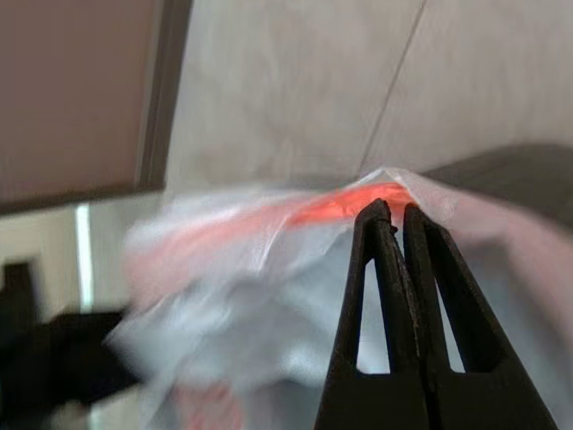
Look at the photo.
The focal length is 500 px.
Operator: Can you tell me which is farther away, the spot at pixel (292, 106) or the spot at pixel (136, 166)?
Robot: The more distant is the spot at pixel (136, 166).
Operator: Depth to the spot at pixel (376, 24), please. Round it.
Robot: About 45 centimeters from the camera.
Operator: From the camera, how far is the spot at pixel (143, 146)? Round it.
Robot: 69 centimeters.
Operator: Tell me how far into the scene the spot at pixel (129, 166) sits, measured from the camera. Round it.
Robot: 70 centimeters, roughly.
Operator: The spot at pixel (423, 3) or the spot at pixel (96, 356): which one is farther away from the camera?
Robot: The more distant is the spot at pixel (423, 3).
Operator: Tell me how far it is between the spot at pixel (129, 166) and the spot at pixel (423, 3). Round it.
Robot: Roughly 44 centimeters in a straight line.
